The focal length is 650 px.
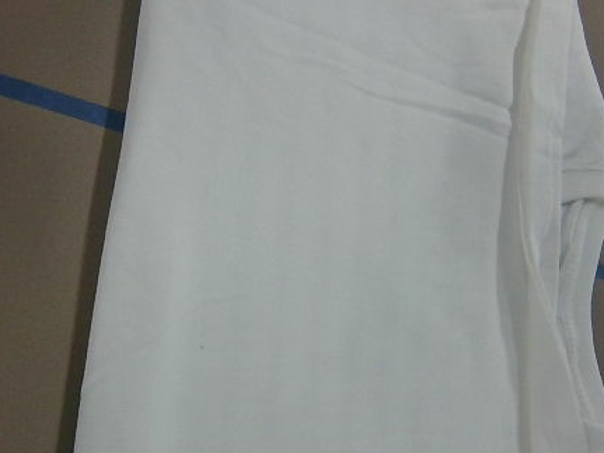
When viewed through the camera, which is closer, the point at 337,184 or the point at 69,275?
the point at 69,275

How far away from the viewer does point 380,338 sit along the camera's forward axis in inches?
14.22

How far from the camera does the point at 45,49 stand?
0.296 m

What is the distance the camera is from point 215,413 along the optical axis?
1.016 ft

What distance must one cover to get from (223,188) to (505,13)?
238 mm

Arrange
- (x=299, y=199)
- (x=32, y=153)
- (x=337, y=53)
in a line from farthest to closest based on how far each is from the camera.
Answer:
(x=337, y=53) → (x=299, y=199) → (x=32, y=153)

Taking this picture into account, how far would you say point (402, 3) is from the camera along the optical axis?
402 millimetres

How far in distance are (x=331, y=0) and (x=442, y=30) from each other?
0.080 metres

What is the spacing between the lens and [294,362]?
334mm

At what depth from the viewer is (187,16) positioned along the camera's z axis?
0.333m

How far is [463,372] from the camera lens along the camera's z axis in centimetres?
38.4

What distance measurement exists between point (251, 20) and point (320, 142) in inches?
2.95

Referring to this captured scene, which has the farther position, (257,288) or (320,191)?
(320,191)

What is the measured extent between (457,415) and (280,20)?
24.4cm

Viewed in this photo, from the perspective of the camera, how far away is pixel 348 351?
350mm

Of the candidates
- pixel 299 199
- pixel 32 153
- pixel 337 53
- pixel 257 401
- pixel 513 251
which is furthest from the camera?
pixel 513 251

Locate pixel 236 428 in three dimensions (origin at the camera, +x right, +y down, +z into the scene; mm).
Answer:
(-32, 98, 314)

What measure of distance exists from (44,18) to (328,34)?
0.155 metres

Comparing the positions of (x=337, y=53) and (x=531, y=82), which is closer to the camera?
(x=337, y=53)

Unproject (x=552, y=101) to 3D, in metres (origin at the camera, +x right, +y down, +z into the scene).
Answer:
(0.165, -0.082, 0.447)

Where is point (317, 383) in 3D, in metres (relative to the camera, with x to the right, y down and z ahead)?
(0.008, 0.082, 0.339)

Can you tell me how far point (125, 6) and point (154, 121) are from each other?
0.059 meters

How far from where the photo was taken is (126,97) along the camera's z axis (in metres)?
0.312
